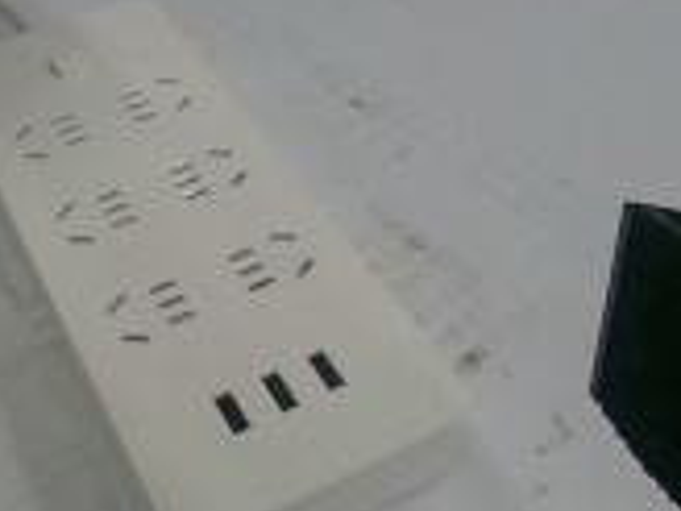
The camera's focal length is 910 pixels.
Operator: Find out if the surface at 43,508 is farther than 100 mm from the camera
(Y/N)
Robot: Y
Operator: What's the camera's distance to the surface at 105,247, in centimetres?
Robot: It's roughly 26 cm from the lens.
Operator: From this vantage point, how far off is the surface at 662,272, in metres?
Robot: 0.11 m or so.
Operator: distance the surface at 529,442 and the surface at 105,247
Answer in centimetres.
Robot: roughly 14 cm
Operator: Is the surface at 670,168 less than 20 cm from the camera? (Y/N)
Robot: N
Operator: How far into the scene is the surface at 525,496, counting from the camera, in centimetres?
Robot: 25 cm from the camera.
